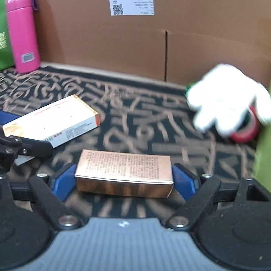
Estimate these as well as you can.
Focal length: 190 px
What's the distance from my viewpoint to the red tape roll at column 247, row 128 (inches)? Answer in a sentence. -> Its depth is about 7.4 inches.
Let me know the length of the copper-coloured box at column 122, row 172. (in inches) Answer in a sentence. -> I'd put the copper-coloured box at column 122, row 172 at 2.7 inches.
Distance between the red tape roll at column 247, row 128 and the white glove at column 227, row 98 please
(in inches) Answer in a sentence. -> They're about 1.8 inches apart.
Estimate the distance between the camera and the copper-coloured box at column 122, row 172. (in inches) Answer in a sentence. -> It's roughly 5.1 inches from the lens.
